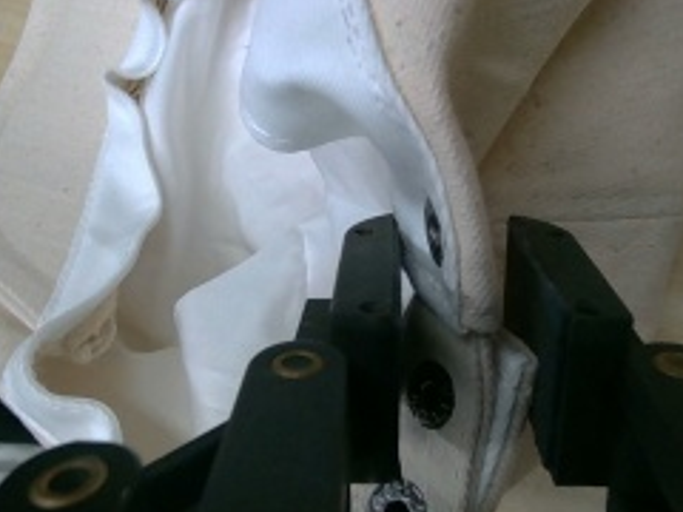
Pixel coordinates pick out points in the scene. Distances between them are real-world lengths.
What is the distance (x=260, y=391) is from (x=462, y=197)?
0.03 meters

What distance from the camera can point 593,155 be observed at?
0.371ft

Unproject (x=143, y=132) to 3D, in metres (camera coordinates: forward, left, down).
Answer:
(0.226, 0.070, -0.044)

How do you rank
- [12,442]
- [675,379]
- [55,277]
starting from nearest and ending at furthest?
[675,379]
[55,277]
[12,442]

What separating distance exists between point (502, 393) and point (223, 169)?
0.15 metres

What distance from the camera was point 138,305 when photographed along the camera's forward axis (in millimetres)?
227

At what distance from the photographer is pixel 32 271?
0.27 metres

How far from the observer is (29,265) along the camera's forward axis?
0.884 feet

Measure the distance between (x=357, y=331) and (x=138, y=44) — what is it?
197mm

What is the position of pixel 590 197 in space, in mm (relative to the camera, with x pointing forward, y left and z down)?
(115, -48, -11)

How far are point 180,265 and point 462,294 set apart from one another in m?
0.16

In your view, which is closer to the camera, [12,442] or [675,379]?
[675,379]

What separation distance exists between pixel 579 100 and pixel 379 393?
0.237 ft

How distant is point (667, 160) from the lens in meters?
0.11

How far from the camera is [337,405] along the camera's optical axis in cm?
6.3

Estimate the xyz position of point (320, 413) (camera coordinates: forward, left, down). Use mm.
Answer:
(62, 2, 16)

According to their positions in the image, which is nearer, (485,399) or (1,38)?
(485,399)

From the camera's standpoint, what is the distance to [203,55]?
21.8cm

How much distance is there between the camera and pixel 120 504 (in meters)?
0.06

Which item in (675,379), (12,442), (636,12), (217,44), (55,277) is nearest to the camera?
(675,379)

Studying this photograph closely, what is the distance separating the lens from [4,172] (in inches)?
11.18

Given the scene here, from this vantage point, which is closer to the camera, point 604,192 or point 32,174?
point 604,192

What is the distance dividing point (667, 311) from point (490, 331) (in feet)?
0.25
